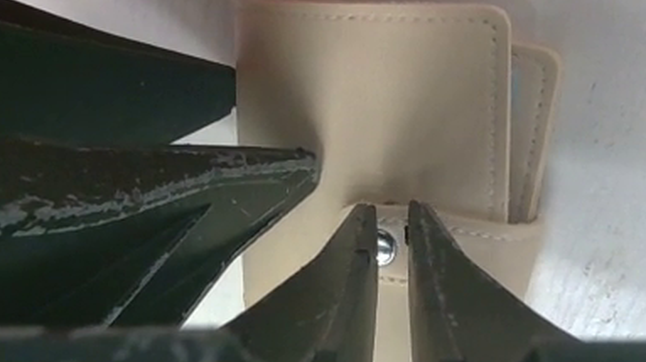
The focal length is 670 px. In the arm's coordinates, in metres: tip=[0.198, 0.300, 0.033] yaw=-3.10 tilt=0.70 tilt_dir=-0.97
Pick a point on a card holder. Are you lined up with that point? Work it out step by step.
Card holder: at (417, 98)
Going straight down, the gripper lands at: (419, 182)
Offset right in the picture ≈ 0.000 m
Offset up in the picture ≈ 0.023 m
Picture right, in the arm's axes = (cos(yaw), sin(yaw)) = (cos(-3.10), sin(-3.10)) = (-0.999, -0.042)
Picture up, in the arm's axes = (-sin(yaw), cos(yaw)) = (0.042, -0.999)
Move = offset right × picture right + offset up × picture up = 0.000 × (-0.999, -0.042) + 0.023 × (0.042, -0.999) = (0.001, -0.023) m
New position = tip + move = (0.198, 0.300) + (0.001, -0.023) = (0.199, 0.277) m
Distance to move = √(0.001² + (-0.023)²) = 0.023 m
Lined up (within 0.02 m)? 0.023 ≥ 0.02, so no
